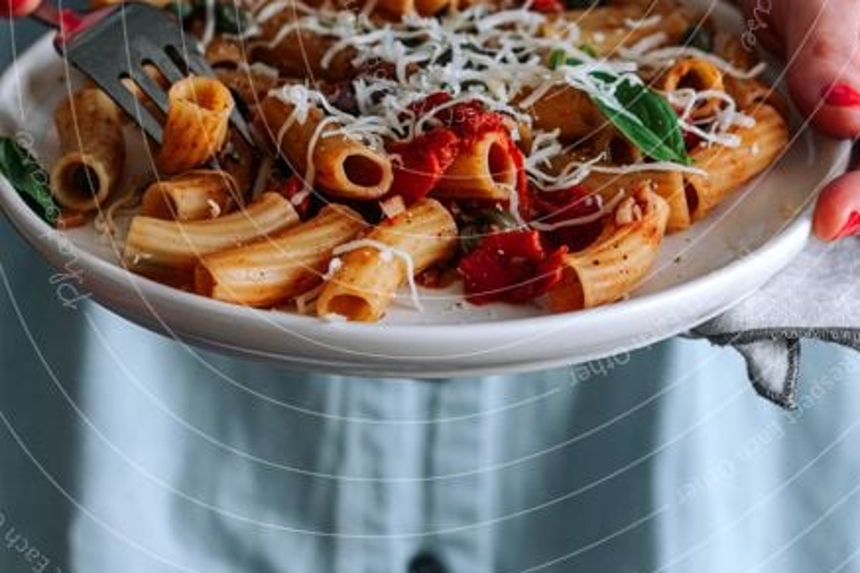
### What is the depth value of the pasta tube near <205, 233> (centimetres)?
The pasta tube near <205, 233> sits about 71.6 cm away.

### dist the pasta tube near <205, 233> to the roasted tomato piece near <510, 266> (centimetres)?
It's about 8.9 cm.

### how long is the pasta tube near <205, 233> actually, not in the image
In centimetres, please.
I'd say 4.9 cm.

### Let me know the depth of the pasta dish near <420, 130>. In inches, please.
Somewhere near 29.6 in.

